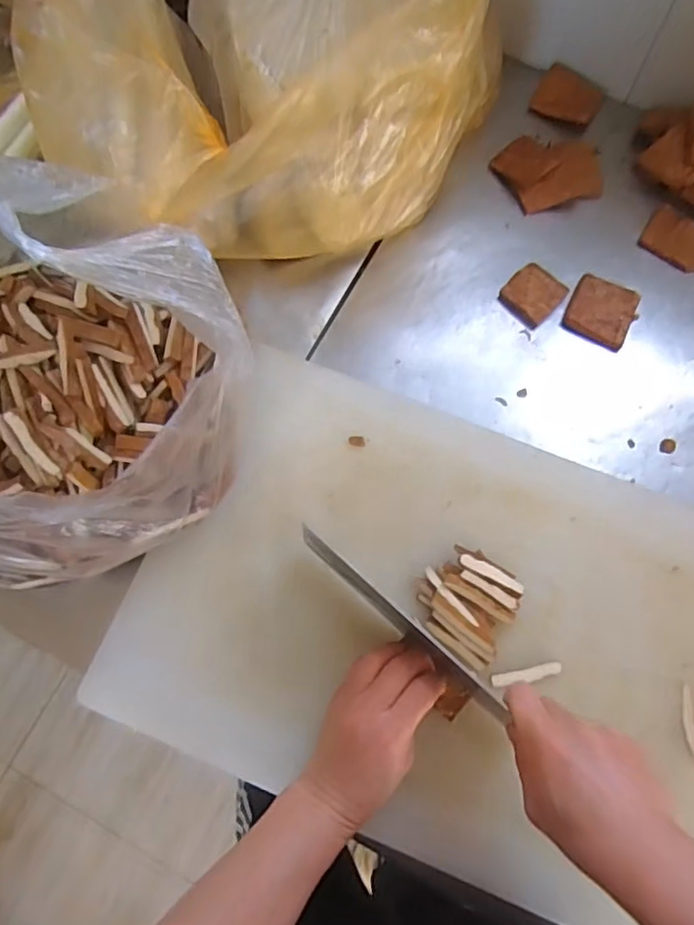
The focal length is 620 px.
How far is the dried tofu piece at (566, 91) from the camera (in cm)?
67.6
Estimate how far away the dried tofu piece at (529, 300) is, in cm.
62.0
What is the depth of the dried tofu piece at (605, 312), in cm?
60.8
